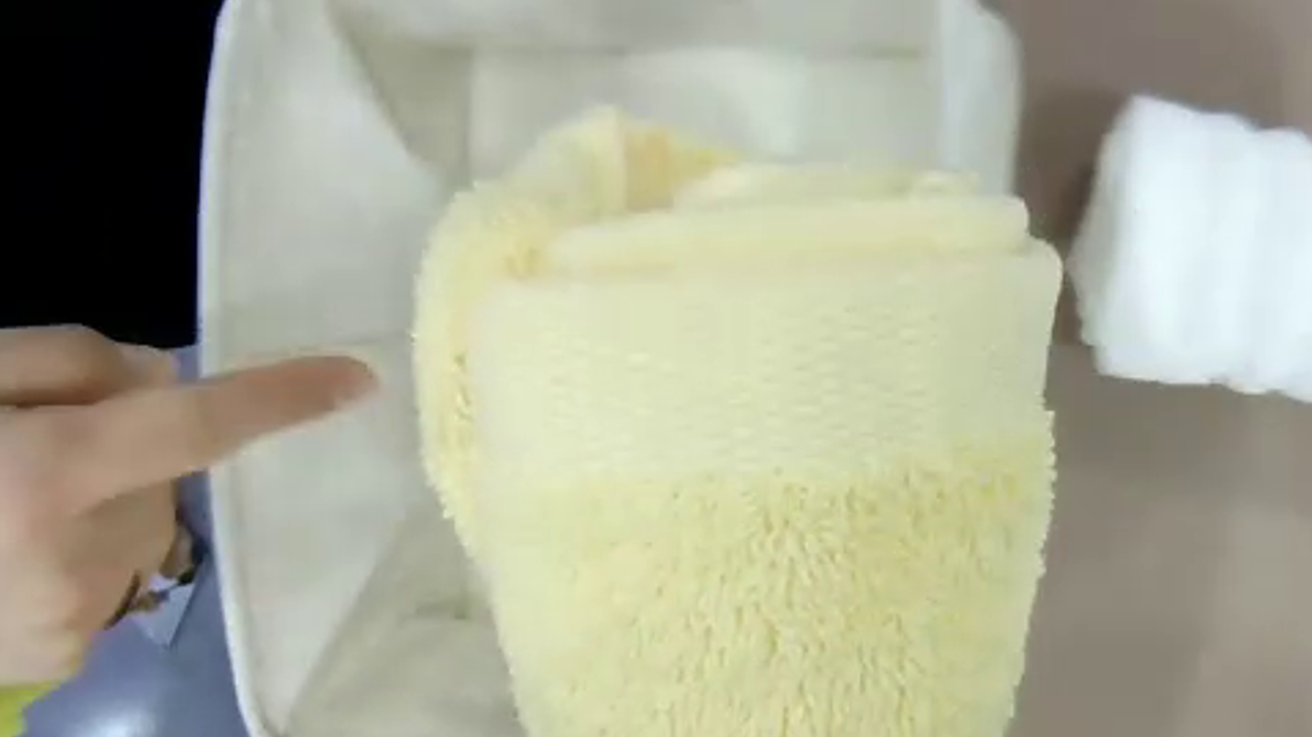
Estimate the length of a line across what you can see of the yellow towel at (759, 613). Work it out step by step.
Physical size ≈ 5.3 cm
Endpoints: (493, 603), (1025, 623)
Size in the image = √((1025 − 493)² + (623 − 603)²) = 532 px
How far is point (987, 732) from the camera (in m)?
0.102
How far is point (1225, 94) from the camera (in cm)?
28.9
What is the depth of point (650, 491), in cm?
8.6
